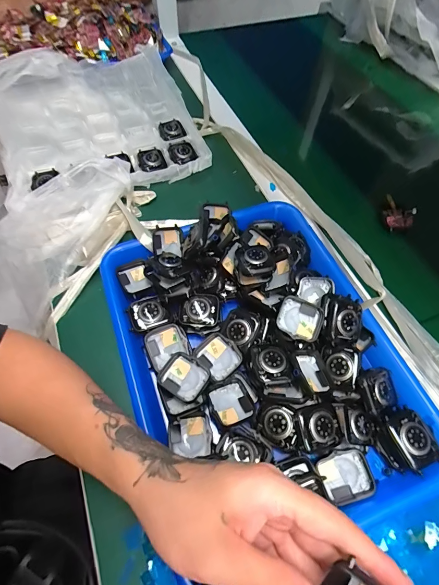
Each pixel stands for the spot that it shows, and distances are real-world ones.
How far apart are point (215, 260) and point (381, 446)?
238 millimetres

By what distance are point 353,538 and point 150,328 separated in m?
0.232

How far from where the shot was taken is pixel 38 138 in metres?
0.501

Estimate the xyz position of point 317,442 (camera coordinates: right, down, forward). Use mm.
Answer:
(82, 127, 272)

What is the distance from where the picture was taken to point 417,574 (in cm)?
25.3

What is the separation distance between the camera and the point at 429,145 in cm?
71.0

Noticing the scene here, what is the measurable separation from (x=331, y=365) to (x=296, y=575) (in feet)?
0.553

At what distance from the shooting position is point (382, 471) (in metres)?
0.282

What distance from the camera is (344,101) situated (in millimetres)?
810

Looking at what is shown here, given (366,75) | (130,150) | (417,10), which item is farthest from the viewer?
(366,75)

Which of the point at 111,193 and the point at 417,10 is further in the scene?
the point at 417,10

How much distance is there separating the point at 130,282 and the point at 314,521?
27.7 centimetres

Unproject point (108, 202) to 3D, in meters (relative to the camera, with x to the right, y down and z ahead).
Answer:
(-0.141, -0.115, 0.413)

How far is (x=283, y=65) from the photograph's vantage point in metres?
0.831

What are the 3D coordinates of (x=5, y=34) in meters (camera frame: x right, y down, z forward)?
(-0.421, -0.508, 0.636)

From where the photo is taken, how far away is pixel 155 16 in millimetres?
628

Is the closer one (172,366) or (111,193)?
(172,366)

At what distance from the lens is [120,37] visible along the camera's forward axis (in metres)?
0.590

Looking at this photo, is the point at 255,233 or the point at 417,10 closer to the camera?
the point at 255,233

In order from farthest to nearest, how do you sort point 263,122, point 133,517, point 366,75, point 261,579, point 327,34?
1. point 263,122
2. point 327,34
3. point 366,75
4. point 133,517
5. point 261,579

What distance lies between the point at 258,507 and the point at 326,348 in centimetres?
17.3

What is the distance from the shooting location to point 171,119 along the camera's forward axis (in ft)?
1.685

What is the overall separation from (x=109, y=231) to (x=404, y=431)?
36.6cm
